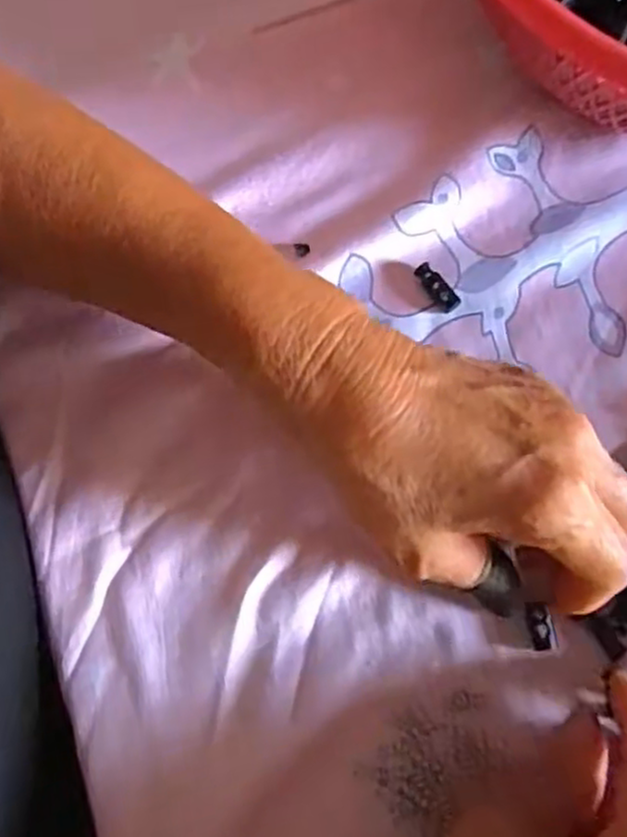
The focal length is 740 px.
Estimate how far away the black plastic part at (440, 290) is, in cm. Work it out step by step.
Opposite edges: (420, 264), (453, 310)
Physical span: about 2.5 cm
Span in the image = sqrt((453 - 420)^2 + (310 - 264)^2) = 57 px
Distance from the camera = focal length * physical span / span in the image = 740 * 2.5 / 57 = 32.5 cm
